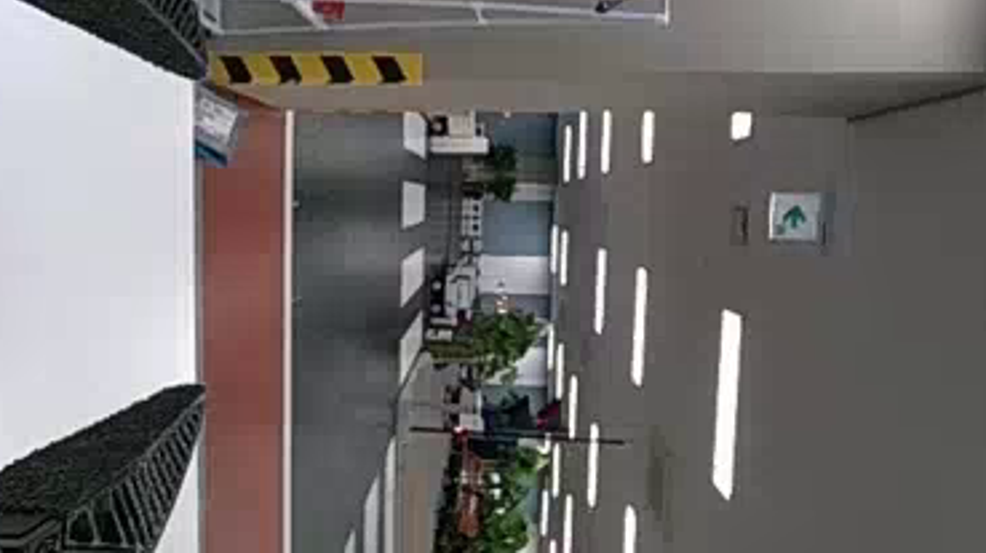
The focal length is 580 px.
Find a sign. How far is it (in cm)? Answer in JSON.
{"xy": [797, 207], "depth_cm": 279.4}
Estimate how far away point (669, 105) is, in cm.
250.0
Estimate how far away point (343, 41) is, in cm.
202.4
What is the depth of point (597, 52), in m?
1.95
